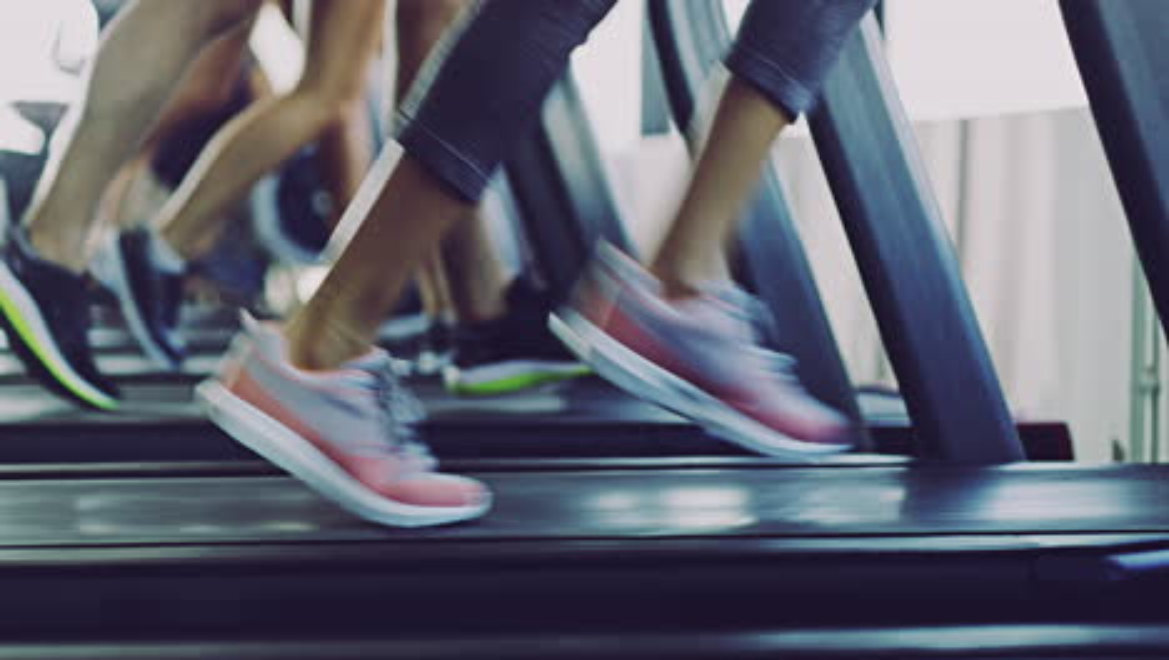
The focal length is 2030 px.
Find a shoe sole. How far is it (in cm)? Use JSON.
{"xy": [318, 463], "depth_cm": 166.3}
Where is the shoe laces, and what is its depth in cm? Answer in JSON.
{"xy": [400, 416], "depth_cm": 172.2}
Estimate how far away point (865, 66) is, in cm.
237.3
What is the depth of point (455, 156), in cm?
158.0
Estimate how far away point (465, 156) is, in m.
1.581
